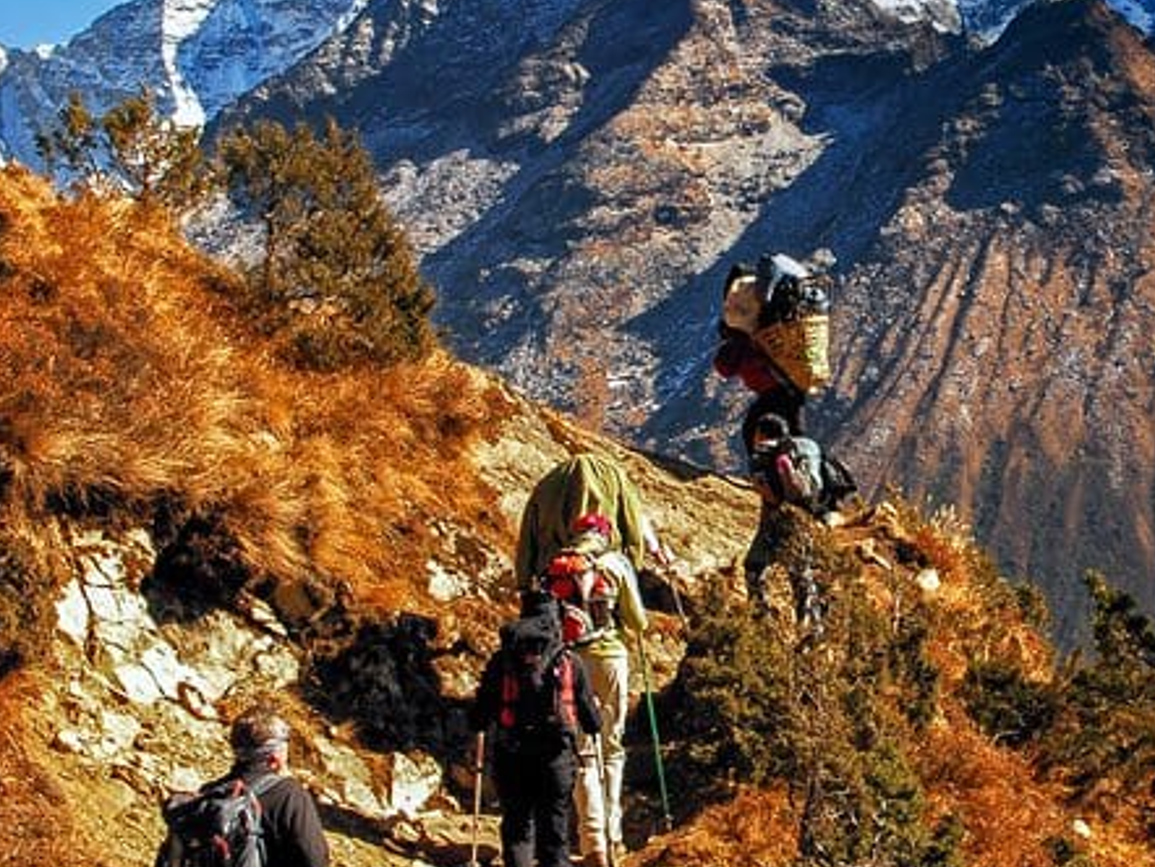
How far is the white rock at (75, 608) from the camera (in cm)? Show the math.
Edge pixels: (74, 578), (77, 645)
True size ~ 38.9 cm
Size in pixels = sqrt((77 - 74)**2 + (645 - 578)**2) = 67 px
Focal length ~ 1520 px
Depth = focal length * true size / size in pixels = 1520 * 38.9 / 67 = 882.5 cm
